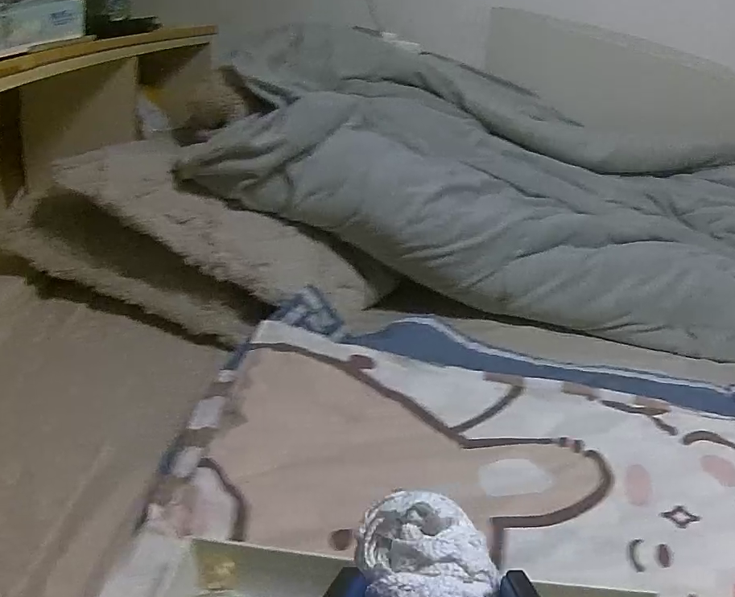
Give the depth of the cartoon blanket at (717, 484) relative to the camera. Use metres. 0.478 m.
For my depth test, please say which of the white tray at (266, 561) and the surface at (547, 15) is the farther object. The surface at (547, 15).
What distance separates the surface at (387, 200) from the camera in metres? 0.692 m.
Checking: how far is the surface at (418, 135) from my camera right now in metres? 0.835 m.
